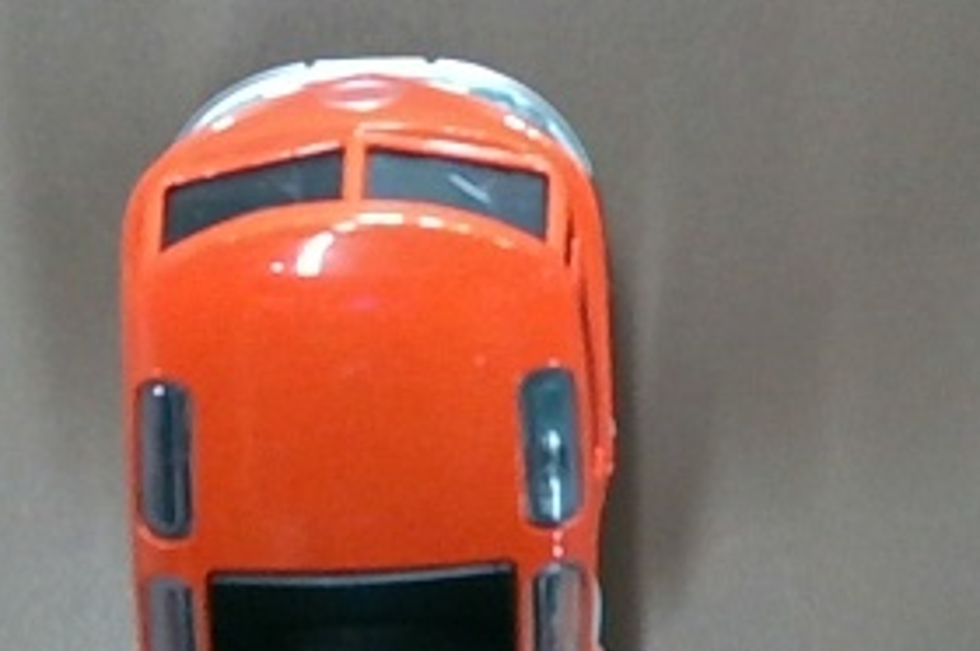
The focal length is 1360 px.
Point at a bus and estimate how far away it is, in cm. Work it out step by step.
Position in the image: (369, 365)
Opposite edges: (134, 549), (596, 549)
Size in the image = 596 − 134 = 462 px
Real size ≈ 4.2 cm
Depth = focal length × real size / size in the image = 1360 × 4.2 / 462 = 12.4 cm
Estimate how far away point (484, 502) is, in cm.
12.1
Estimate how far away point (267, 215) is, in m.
0.12
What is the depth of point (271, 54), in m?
0.16
